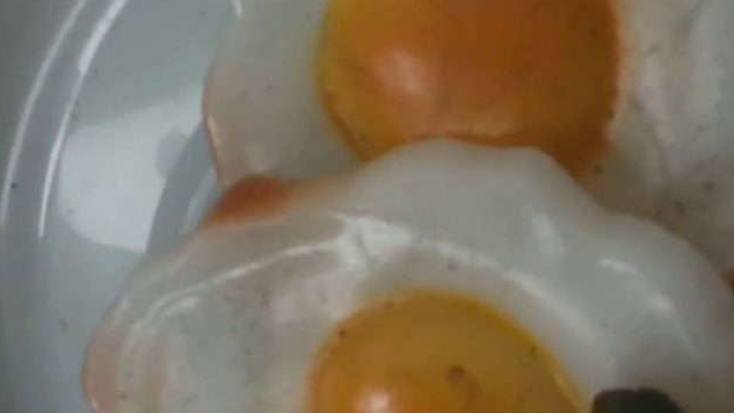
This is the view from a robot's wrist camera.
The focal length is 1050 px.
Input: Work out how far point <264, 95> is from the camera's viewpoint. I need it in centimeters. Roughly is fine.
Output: 14 cm
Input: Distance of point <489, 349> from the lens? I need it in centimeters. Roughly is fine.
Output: 12 cm
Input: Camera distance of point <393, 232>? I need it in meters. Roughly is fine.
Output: 0.12 m
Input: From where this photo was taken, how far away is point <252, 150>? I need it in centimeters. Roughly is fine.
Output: 14 cm
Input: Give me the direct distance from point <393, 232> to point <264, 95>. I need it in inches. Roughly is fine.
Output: 1 in
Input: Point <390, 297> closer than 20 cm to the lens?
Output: yes
